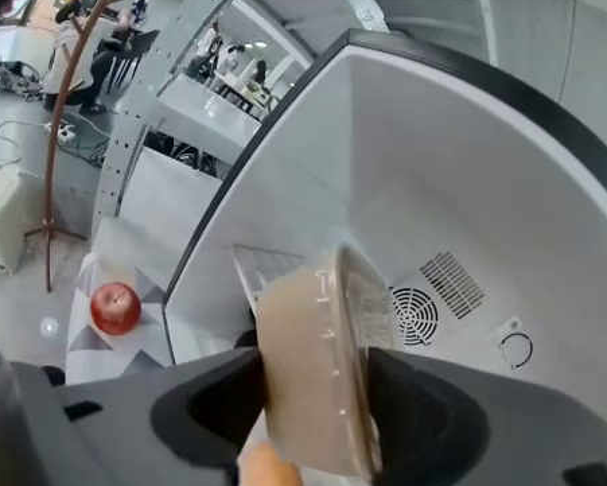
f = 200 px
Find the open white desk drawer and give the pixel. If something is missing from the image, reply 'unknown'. unknown
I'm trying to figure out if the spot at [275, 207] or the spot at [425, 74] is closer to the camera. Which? the spot at [425, 74]
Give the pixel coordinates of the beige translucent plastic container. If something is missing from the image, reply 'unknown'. [311, 369]
